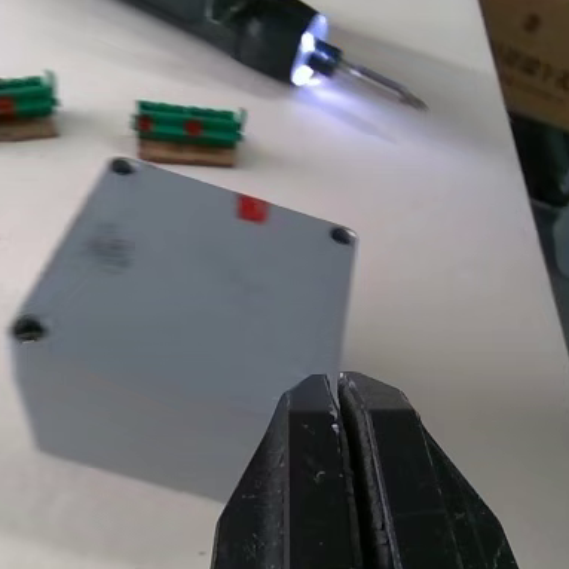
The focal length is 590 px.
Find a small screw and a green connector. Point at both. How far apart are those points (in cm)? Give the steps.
Small screw: at (28, 330), depth ≈ 13.7 cm
Green connector: at (156, 122), depth ≈ 25.3 cm
Difference across the image ≈ 9.3 cm
Depth difference = 25.3 - 13.7 = 11.6 cm
Straight-line distance = √(difference across the image² + depth difference²) = √(9.3² + 11.6²) = 14.9 cm
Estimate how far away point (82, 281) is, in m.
0.147
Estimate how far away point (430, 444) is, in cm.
7.2
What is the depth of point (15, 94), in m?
0.239
